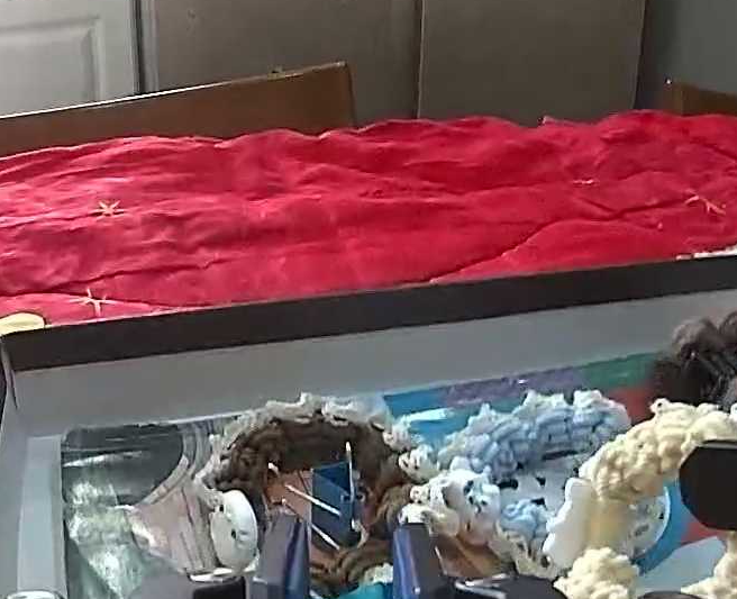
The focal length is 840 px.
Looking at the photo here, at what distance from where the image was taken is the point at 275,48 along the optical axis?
1.321 metres

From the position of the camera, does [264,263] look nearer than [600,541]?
No

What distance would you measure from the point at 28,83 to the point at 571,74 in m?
1.053

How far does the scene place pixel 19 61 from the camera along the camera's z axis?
1517 millimetres

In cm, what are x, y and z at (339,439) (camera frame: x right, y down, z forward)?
(-0.8, 4.0, 23.7)

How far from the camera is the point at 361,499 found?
209 millimetres

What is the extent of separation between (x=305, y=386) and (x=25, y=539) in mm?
104

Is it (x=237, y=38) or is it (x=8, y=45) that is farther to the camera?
(x=8, y=45)

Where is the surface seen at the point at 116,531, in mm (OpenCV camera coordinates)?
(-69, 63, 215)

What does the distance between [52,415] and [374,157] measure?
1.003ft

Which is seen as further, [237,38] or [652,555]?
[237,38]

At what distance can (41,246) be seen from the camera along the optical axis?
388mm

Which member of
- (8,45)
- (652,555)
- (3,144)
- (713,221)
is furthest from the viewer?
(8,45)

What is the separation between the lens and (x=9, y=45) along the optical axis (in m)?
1.499

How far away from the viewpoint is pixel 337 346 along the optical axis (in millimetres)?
276

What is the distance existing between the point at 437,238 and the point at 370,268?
0.048m

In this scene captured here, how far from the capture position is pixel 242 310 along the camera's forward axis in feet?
0.877

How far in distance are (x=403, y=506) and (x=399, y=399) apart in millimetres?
69

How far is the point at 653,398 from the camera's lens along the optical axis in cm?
27.9

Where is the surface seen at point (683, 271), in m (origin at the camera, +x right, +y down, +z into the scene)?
(0.124, -0.012, 0.314)

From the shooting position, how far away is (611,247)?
0.411 metres

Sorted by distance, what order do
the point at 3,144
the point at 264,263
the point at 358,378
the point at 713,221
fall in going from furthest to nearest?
the point at 3,144 > the point at 713,221 > the point at 264,263 > the point at 358,378

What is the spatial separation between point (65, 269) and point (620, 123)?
43.3 centimetres
